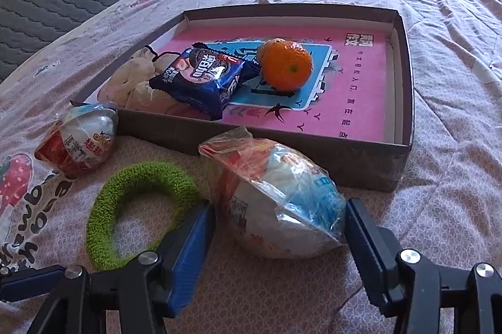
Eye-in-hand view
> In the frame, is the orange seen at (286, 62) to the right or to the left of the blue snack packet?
right
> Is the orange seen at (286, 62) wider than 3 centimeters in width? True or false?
true
